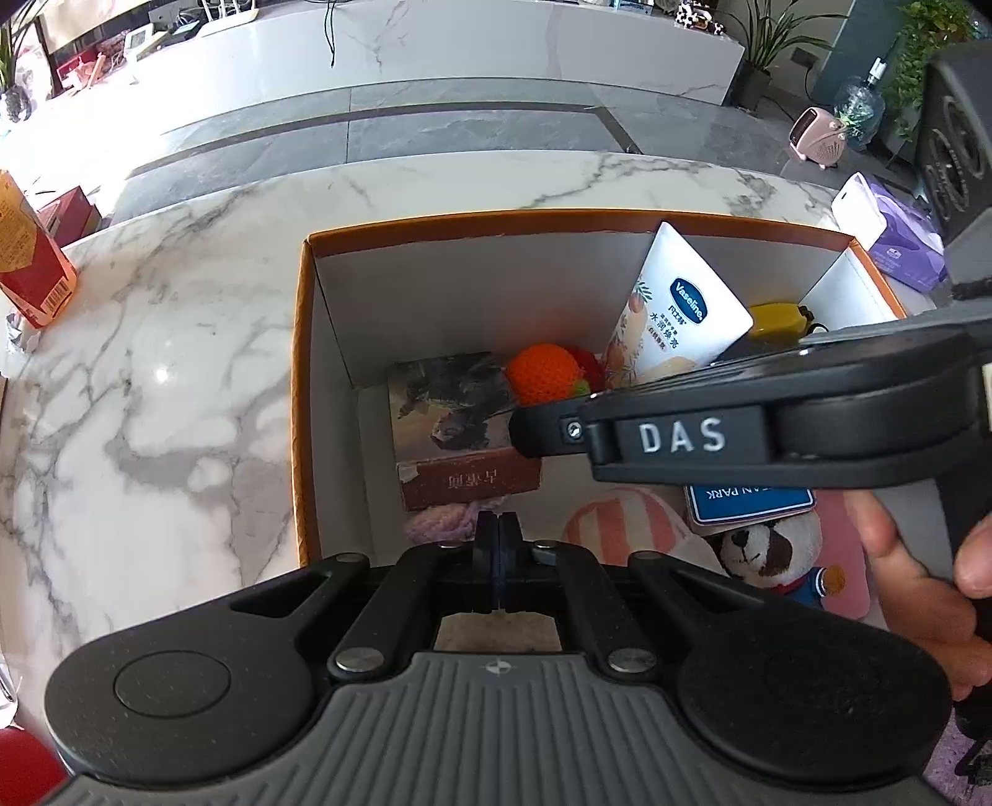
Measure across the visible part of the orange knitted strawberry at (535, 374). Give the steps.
Actual size ≈ 3.7 cm
Opposite edges: (508, 380), (579, 366)
Apparent size = √((579 − 508)² + (380 − 366)²) = 72 px
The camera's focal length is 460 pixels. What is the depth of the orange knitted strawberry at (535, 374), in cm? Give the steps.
Depth = focal length × actual size ÷ apparent size = 460 × 3.7 ÷ 72 = 23.6 cm
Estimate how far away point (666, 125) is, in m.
1.224
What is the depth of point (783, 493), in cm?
17.6
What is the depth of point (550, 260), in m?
0.184
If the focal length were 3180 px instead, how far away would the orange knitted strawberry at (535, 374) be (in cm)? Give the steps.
Depth = focal length × actual size ÷ apparent size = 3180 × 3.7 ÷ 72 = 163.4 cm
